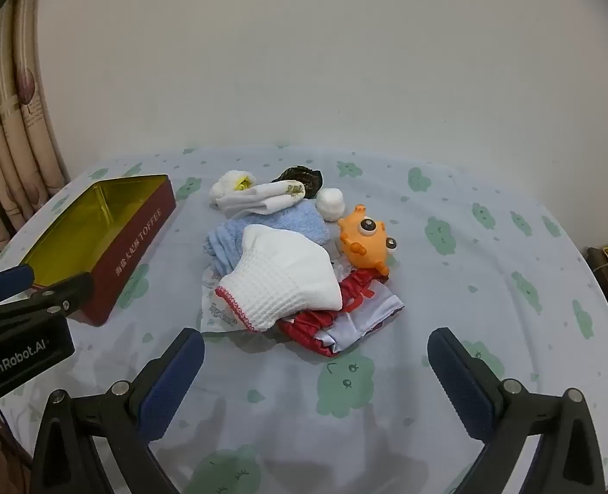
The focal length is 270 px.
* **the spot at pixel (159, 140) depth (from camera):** 53.7 cm
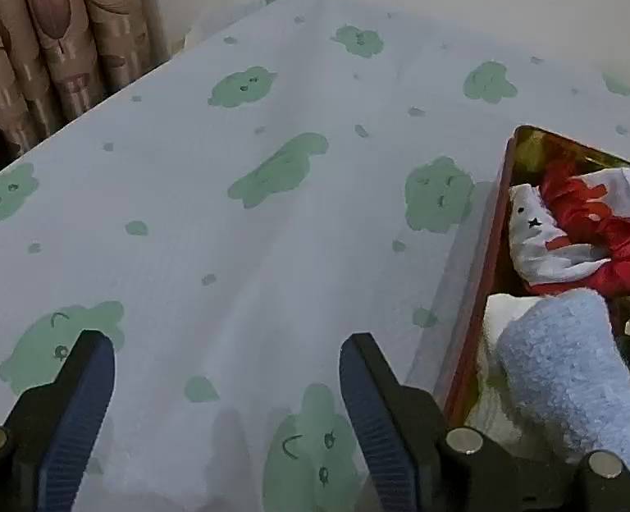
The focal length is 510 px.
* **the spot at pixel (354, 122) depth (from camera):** 33.4 cm
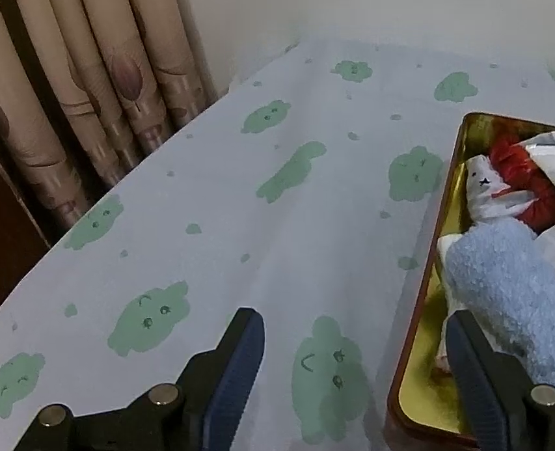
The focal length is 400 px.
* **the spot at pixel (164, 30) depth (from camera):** 62.7 cm
